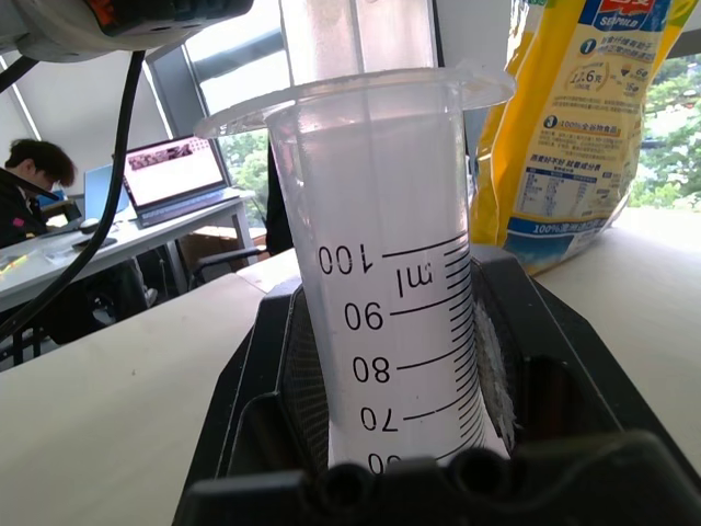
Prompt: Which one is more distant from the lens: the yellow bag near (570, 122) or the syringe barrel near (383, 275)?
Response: the yellow bag

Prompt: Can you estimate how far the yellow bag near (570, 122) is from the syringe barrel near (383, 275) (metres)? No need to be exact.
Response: about 0.31 metres

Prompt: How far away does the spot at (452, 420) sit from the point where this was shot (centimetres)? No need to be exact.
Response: about 8 centimetres

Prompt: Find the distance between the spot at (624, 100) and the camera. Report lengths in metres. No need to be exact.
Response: about 0.31 metres

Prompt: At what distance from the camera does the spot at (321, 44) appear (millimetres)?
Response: about 72 millimetres

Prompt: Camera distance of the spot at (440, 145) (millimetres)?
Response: about 72 millimetres

